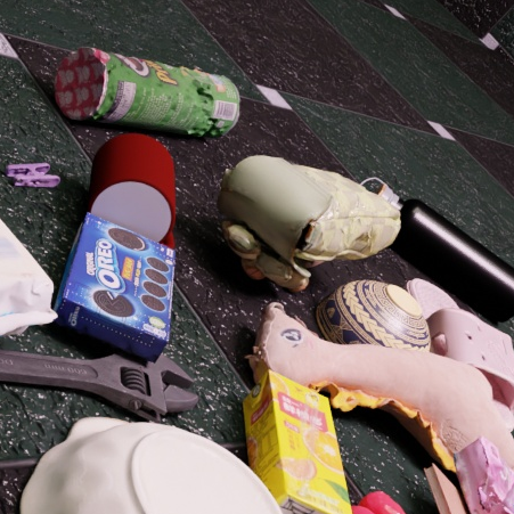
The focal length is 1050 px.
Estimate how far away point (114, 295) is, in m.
0.784
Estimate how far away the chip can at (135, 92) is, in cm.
109.0
